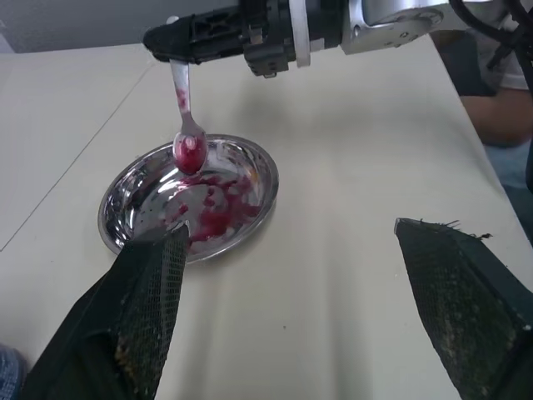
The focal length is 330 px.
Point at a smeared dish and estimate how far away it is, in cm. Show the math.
Pixel: (117, 209)
Edges: (97, 218), (278, 183)
Size in pixels = √((278 − 97)² + (218 − 183)²) = 184 px
Actual size ≈ 13.8 cm
Depth = focal length × actual size / size in pixels = 330 × 13.8 / 184 = 24.8 cm
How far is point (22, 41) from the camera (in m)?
0.698
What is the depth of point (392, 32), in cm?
22.0
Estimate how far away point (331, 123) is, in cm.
32.8
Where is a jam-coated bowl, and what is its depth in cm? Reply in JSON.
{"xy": [188, 150], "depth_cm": 24.6}
